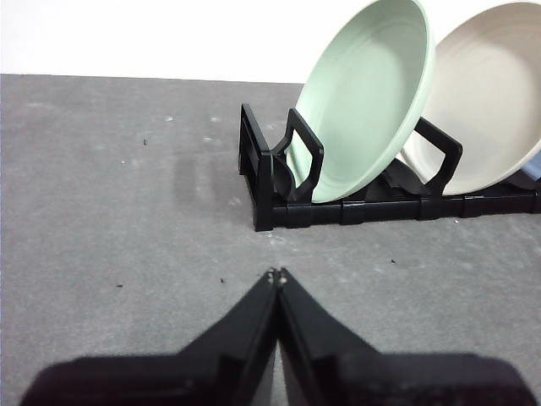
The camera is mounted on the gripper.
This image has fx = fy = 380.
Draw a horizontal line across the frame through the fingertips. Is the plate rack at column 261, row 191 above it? Yes.
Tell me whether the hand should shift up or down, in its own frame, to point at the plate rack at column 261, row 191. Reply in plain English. Shift down.
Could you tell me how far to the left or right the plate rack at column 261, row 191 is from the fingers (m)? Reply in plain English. Around 0.014 m left.
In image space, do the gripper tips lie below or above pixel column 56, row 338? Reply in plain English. In the image, the gripper tips are above pixel column 56, row 338.
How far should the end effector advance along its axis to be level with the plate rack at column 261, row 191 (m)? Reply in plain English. About 0.213 m, forward only.
